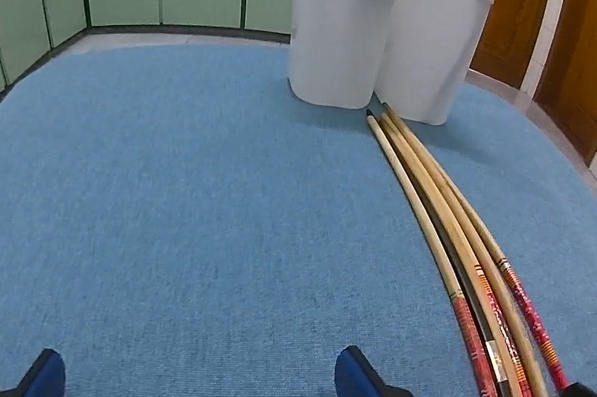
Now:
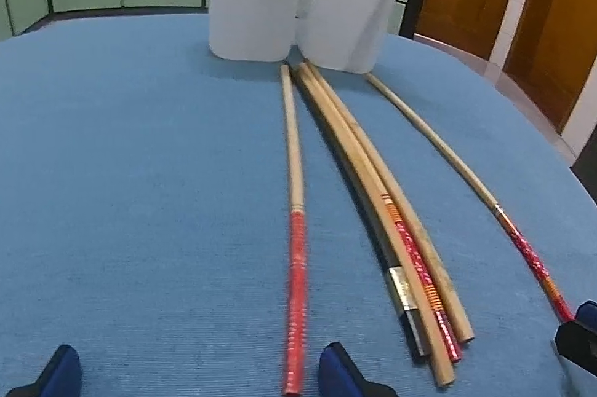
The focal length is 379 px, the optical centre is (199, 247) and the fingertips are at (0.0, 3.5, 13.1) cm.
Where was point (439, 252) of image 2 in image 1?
[524, 324]
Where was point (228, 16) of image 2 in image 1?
[315, 60]
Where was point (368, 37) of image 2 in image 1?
[448, 89]
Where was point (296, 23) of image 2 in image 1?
[378, 69]
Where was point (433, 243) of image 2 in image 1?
[520, 317]
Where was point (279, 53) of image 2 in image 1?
[362, 100]
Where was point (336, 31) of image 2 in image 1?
[418, 81]
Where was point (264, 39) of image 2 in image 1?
[349, 85]
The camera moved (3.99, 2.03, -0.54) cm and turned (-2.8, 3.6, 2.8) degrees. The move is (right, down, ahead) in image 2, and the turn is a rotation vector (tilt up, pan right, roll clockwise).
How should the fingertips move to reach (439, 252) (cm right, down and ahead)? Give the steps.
Same point in image 1: (524, 324)
Lens distortion: too large to triangulate
Depth ≈ 15.3 cm
Right of the camera ≈ 11.3 cm
Down from the camera ≈ 0.2 cm
Offset = (right, down, depth) - fingertips = (11.3, 0.2, 15.3) - (0.0, 3.5, 13.1) = (11.3, -3.3, 2.2) cm
Between the fingers? no
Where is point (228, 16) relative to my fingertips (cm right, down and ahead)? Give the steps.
Same point in image 1: (315, 60)
Lens distortion: too large to triangulate
Depth ≈ 23.7 cm
Right of the camera ≈ 2.1 cm
Down from the camera ≈ -16.7 cm
Offset = (right, down, depth) - fingertips = (2.1, -16.7, 23.7) - (0.0, 3.5, 13.1) = (2.1, -20.2, 10.6) cm
Between the fingers? no
